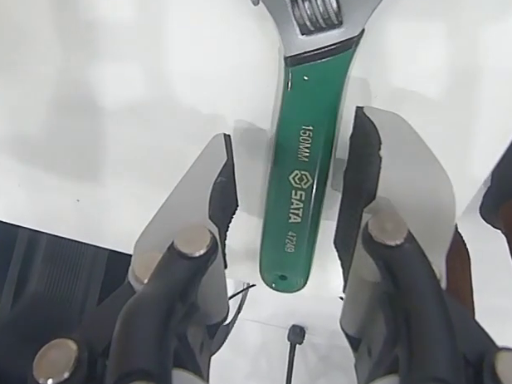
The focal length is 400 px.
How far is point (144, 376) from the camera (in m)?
0.061
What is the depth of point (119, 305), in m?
0.080
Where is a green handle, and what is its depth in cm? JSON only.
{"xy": [314, 86], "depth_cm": 11.1}
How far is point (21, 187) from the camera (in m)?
0.161
